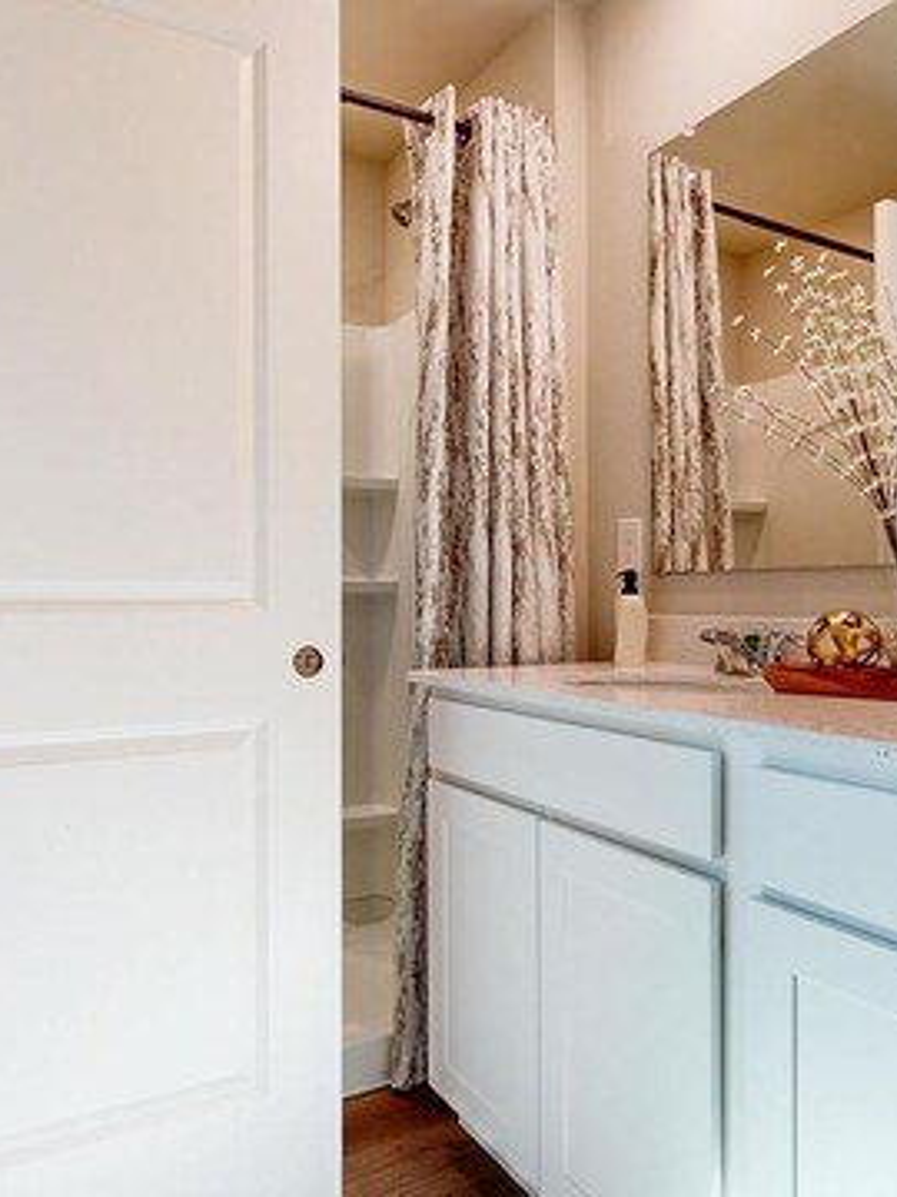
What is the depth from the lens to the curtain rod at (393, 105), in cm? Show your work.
Edge pixels: (339, 93), (434, 120)
Real span across the line of sight: about 21.6 cm
Span in pixels = sqrt((434 - 339)^2 + (120 - 93)^2) = 99 px
Focal length: about 920 px
Distance from the camera = focal length * real span / span in pixels = 920 * 21.6 / 99 = 200.7 cm
